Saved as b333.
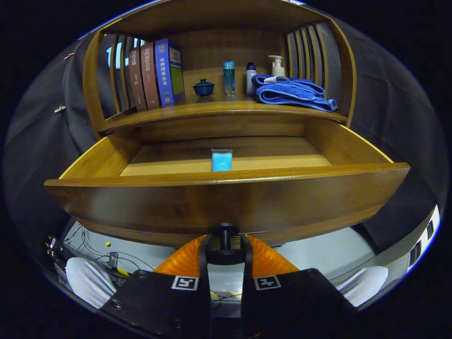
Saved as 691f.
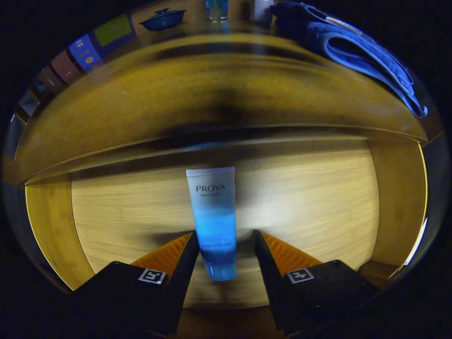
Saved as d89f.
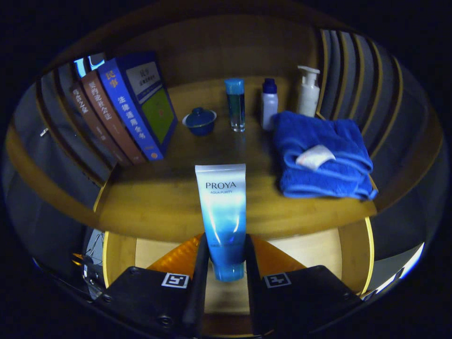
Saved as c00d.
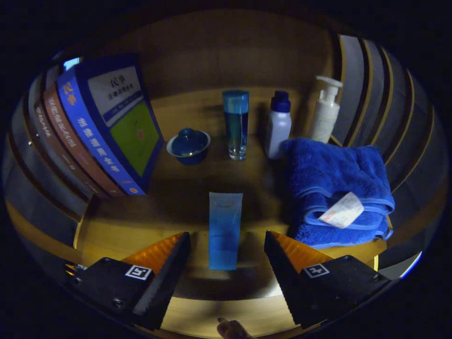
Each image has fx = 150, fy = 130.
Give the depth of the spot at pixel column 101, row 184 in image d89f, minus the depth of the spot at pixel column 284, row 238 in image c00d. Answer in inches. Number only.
5.0
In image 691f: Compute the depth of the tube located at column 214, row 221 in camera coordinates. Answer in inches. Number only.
4.4
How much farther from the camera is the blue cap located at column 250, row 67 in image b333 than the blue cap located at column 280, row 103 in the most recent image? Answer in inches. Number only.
7.6
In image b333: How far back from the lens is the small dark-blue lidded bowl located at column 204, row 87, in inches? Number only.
15.7
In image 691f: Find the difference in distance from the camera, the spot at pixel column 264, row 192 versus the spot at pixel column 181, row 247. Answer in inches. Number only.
1.7
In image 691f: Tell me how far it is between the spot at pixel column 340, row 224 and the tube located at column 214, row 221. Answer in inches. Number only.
6.0
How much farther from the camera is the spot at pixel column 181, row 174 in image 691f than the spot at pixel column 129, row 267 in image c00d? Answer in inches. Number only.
3.6
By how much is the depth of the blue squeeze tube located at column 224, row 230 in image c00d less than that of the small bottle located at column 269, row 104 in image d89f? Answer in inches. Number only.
3.5
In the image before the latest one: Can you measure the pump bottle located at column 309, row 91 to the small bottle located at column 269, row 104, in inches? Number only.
3.6
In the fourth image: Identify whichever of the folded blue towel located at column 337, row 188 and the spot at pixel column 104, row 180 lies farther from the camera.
spot at pixel column 104, row 180
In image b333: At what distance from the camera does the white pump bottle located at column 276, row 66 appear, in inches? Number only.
14.9
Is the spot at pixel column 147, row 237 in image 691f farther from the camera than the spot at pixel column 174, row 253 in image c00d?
Yes
